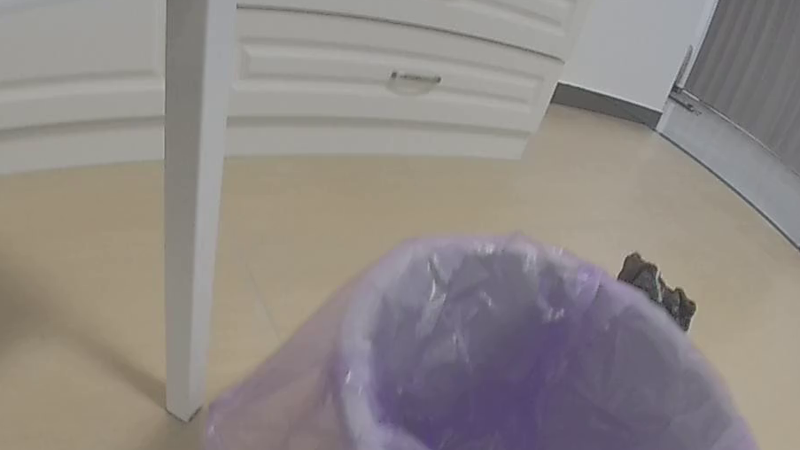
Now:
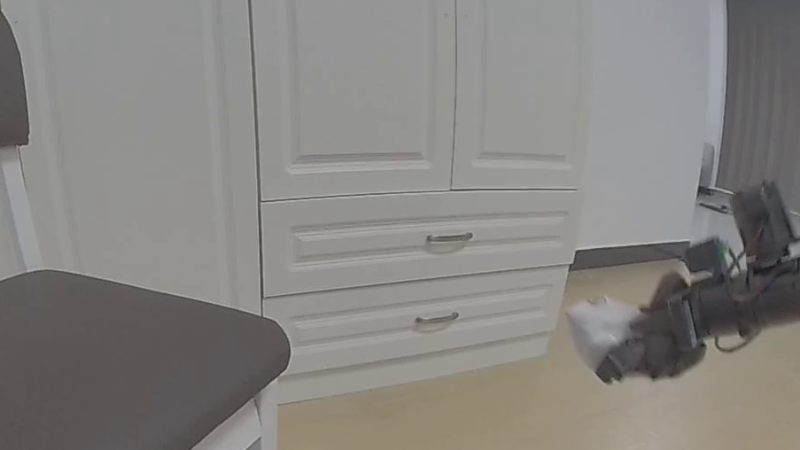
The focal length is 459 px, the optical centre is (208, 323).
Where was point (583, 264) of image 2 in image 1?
[563, 99]
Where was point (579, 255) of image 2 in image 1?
[563, 86]
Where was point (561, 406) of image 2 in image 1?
[539, 209]
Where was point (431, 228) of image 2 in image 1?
out of view
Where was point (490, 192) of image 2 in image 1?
out of view
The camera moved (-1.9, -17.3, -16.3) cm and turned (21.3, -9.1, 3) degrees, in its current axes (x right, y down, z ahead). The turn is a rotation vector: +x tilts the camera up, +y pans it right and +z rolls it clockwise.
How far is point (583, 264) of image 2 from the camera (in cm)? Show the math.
Same point in image 1: (563, 99)
Lens distortion: too large to triangulate
Estimated depth ~ 159.1 cm
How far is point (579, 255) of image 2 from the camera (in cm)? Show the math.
Same point in image 1: (563, 86)
Lens distortion: too large to triangulate
Estimated depth ~ 157.0 cm
